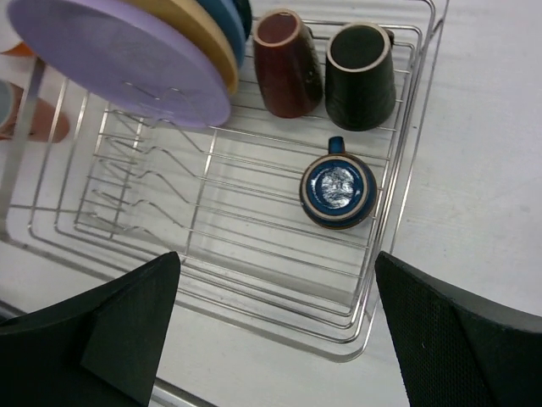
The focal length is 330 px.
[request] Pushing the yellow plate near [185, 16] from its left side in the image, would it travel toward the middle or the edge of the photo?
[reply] The middle.
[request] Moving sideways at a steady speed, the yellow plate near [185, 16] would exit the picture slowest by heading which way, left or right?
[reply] Right.
